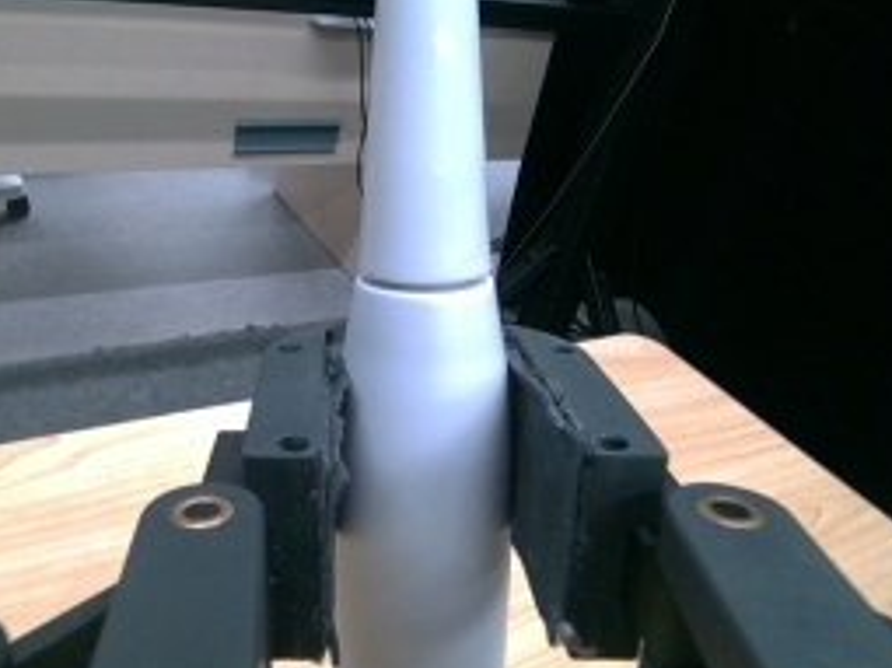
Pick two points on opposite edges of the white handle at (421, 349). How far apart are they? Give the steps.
Physical size ~ 2.0 cm
Edge pixels: (345, 348), (503, 352)
Apparent size = sqrt((503 - 345)**2 + (352 - 348)**2) = 158 px
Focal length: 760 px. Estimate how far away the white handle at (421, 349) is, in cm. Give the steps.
Distance = focal length * physical size / apparent size = 760 * 2.0 / 158 = 9.6 cm
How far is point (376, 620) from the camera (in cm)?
9.7
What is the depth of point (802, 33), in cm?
101.1
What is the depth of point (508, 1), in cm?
114.7
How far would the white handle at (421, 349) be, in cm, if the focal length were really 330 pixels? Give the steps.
Distance = focal length * physical size / apparent size = 330 * 2.0 / 158 = 4.2 cm
